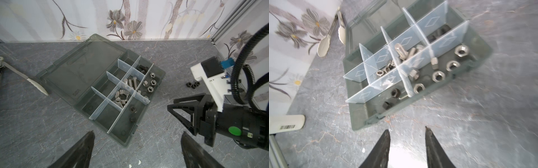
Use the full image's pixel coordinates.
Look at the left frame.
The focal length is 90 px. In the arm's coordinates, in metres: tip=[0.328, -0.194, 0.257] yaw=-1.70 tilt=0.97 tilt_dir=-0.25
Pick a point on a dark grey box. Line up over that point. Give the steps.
Dark grey box: at (128, 139)
Spot straight below the gripper: (123, 137)
Error right in the image ≈ 0.015 m
Error up in the image ≈ -0.005 m
Image right, in the arm's axes = (cos(yaw), sin(yaw)) = (cos(-1.70), sin(-1.70)) = (-0.129, -0.992)
Image up, in the arm's axes = (-sin(yaw), cos(yaw)) = (0.992, -0.129)
Move = error right · image right + error up · image up = 0.015 · (-0.129, -0.992) + (-0.005) · (0.992, -0.129) = (-0.007, -0.014) m
Target = tip + move = (0.328, -0.194) + (-0.007, -0.014) = (0.321, -0.208) m
Distance to move = √((-0.007)² + (-0.014)²) = 0.016 m
Lined up to begin with (within 0.02 m)? 0.016 < 0.02, so yes
